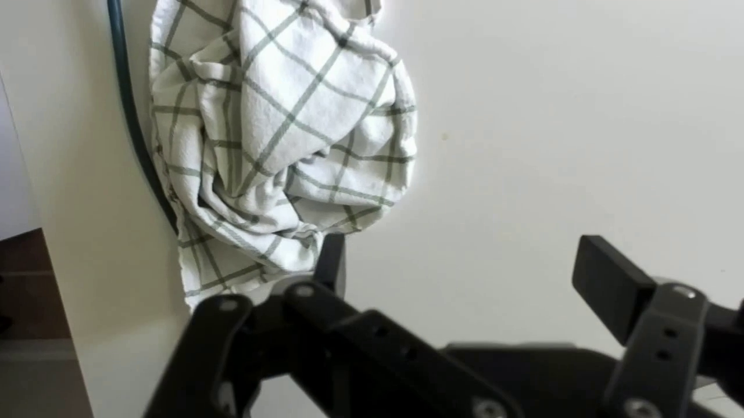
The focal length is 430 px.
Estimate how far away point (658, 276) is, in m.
0.337
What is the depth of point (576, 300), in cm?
34.8
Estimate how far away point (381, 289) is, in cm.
36.2
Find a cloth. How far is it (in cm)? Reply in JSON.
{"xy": [282, 111], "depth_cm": 28.8}
